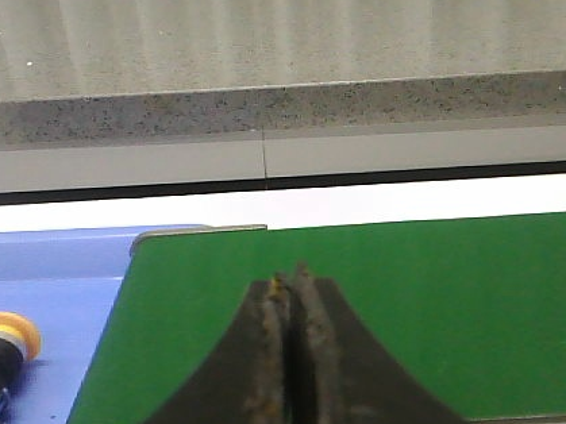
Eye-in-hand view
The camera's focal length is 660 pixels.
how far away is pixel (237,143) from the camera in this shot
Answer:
around 569 mm
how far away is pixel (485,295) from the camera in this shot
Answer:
around 319 mm
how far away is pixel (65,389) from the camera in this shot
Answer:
around 382 mm
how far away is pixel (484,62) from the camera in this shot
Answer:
around 553 mm
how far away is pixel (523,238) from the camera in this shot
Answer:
around 358 mm
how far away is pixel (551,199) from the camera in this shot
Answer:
around 531 mm
